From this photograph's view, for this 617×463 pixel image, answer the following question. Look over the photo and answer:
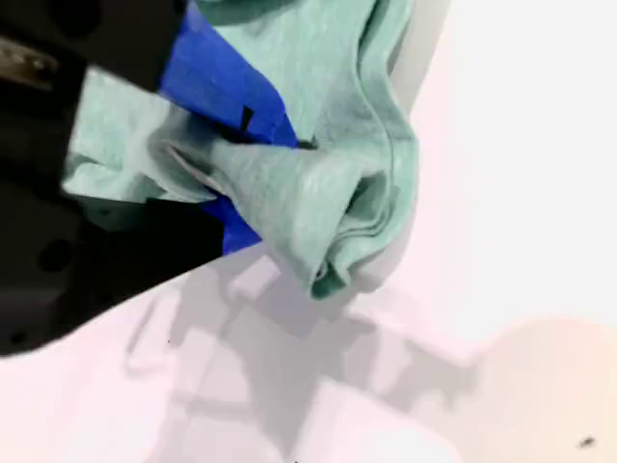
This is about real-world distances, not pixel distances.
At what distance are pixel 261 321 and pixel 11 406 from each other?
145 millimetres

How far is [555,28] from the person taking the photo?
0.122 meters

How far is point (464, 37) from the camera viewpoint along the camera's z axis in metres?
0.134

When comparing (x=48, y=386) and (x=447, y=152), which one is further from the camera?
(x=48, y=386)

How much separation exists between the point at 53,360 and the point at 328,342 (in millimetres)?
140

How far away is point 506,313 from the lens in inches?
4.49

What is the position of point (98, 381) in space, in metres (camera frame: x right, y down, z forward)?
(-0.096, 0.073, 0.177)

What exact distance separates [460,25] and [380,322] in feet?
0.352

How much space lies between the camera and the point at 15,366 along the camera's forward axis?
0.667 feet

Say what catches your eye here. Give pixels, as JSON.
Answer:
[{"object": "tshirt", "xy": [357, 193]}]

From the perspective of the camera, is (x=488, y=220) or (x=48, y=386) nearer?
(x=488, y=220)

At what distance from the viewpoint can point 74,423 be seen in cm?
17.8

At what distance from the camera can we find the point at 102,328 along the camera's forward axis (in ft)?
0.600

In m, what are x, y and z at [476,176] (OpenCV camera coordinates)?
(0.044, -0.016, 0.125)

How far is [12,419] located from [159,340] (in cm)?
9.7

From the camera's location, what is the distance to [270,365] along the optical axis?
142 mm

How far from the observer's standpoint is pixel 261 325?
146 mm
